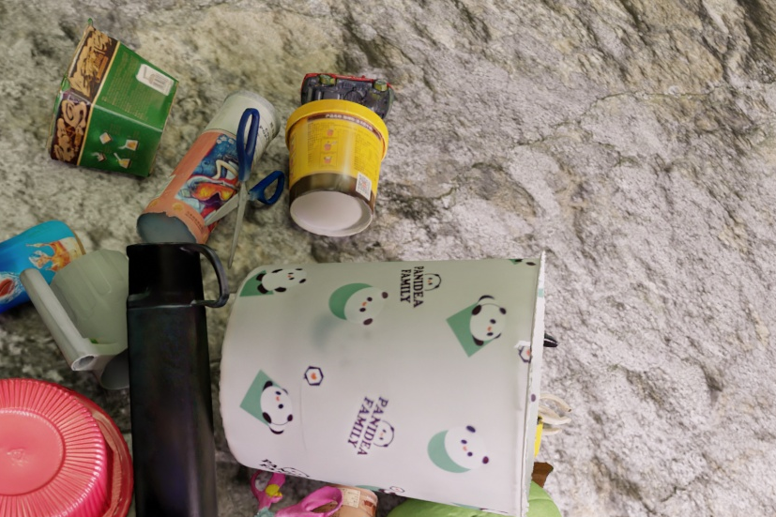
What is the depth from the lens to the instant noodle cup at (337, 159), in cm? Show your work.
Edges: (337, 99), (337, 237)
Real span parallel to the image plane ≈ 15.6 cm
Span in the image = 237 - 99 = 138 px
Focal length ≈ 860 px
Distance = focal length * real span / span in the image = 860 * 15.6 / 138 = 97.2 cm
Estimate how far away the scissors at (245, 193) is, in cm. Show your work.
Edges: (251, 106), (228, 271)
Real span parallel to the image plane ≈ 17.8 cm
Span in the image = sqrt((251 - 228)^2 + (271 - 106)^2) = 167 px
Distance = focal length * real span / span in the image = 860 * 17.8 / 167 = 91.7 cm
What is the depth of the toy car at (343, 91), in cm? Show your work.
Edges: (301, 84), (391, 101)
Real span parallel to the image plane ≈ 11.5 cm
Span in the image = sqrt((391 - 301)^2 + (101 - 84)^2) = 92 px
Distance = focal length * real span / span in the image = 860 * 11.5 / 92 = 107.5 cm
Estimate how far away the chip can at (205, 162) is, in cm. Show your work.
Edges: (260, 95), (152, 243)
Real span parallel to the image plane ≈ 19.7 cm
Span in the image = sqrt((260 - 152)^2 + (243 - 95)^2) = 183 px
Distance = focal length * real span / span in the image = 860 * 19.7 / 183 = 92.6 cm
